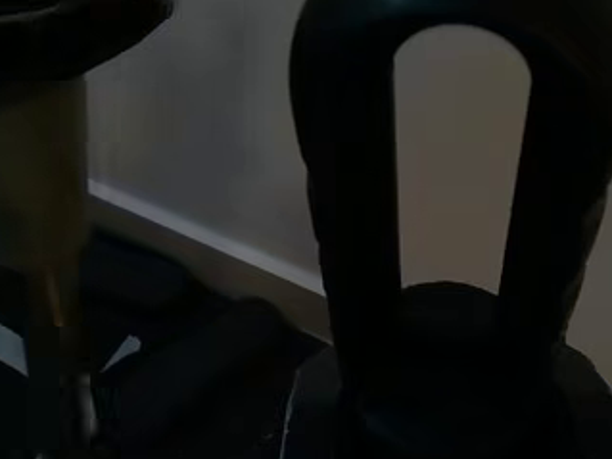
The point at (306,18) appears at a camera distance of 6.4cm.
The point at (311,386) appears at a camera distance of 8.5cm.
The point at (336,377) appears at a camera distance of 8.6cm.
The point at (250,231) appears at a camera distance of 75.9cm.
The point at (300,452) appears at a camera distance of 7.6cm.
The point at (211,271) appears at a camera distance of 81.3cm.
